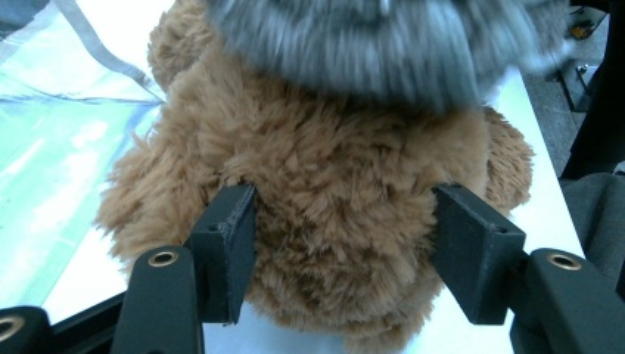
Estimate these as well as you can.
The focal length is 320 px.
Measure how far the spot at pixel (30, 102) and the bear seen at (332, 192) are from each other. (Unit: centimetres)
about 34 centimetres

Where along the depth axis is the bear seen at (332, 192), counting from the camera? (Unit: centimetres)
about 8 centimetres

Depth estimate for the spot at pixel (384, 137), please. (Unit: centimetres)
about 8 centimetres

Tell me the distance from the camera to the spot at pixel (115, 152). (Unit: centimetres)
about 24 centimetres

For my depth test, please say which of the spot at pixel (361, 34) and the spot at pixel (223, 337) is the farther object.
the spot at pixel (223, 337)

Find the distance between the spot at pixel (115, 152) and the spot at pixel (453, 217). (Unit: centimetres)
about 25 centimetres

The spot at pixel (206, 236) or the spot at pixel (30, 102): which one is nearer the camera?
the spot at pixel (206, 236)

